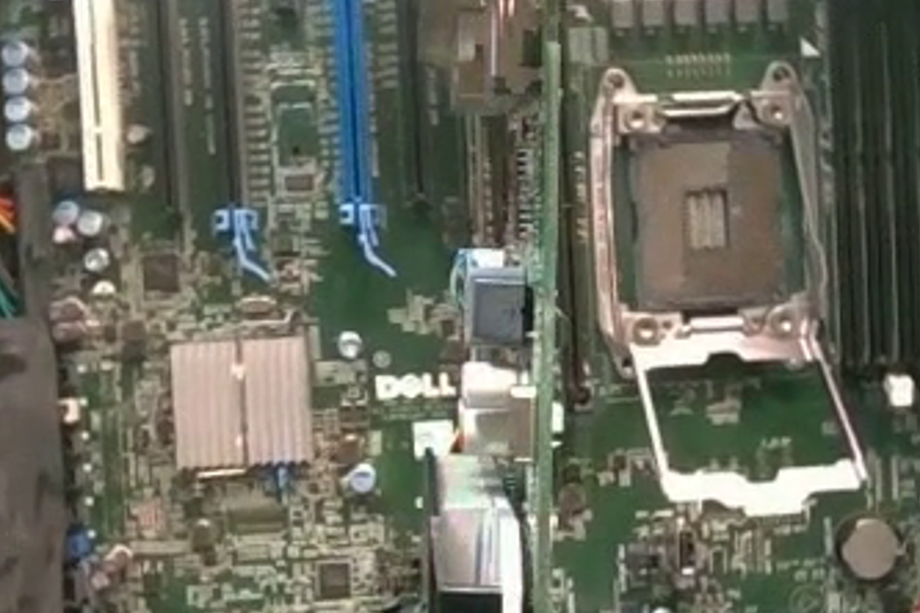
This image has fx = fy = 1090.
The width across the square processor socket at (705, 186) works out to 52 mm.
